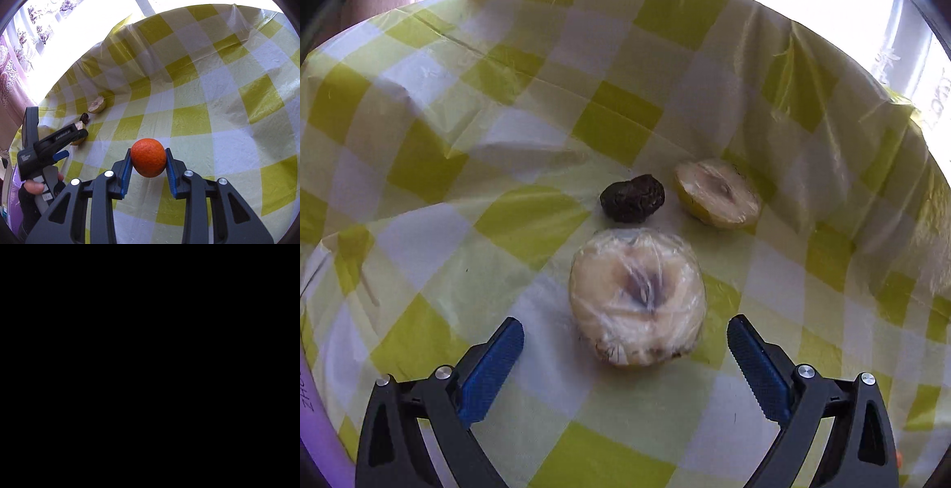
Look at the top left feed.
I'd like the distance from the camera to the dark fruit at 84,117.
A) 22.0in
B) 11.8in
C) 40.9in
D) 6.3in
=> B
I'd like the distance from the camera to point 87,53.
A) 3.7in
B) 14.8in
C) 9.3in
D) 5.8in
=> C
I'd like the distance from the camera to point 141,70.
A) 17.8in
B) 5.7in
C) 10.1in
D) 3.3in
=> C
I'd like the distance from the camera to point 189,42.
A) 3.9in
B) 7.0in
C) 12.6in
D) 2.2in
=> B
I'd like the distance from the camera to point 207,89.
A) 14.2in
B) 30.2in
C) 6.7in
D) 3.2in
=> C
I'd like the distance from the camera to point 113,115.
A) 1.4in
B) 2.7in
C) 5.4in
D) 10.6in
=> D
